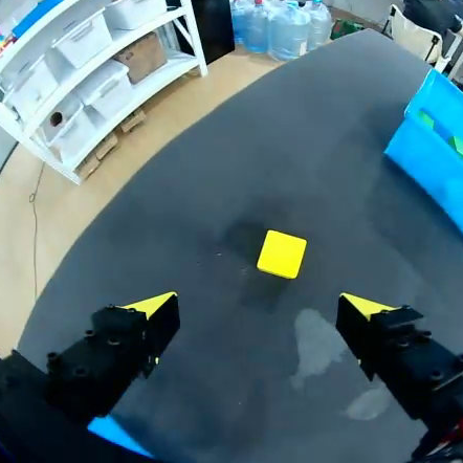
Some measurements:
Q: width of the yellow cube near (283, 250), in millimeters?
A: Just about 30 millimeters.
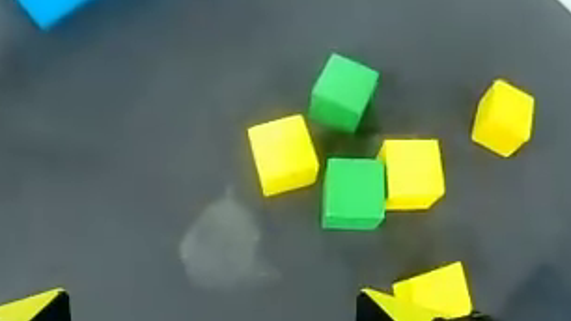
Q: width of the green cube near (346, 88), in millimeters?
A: Just about 30 millimeters.
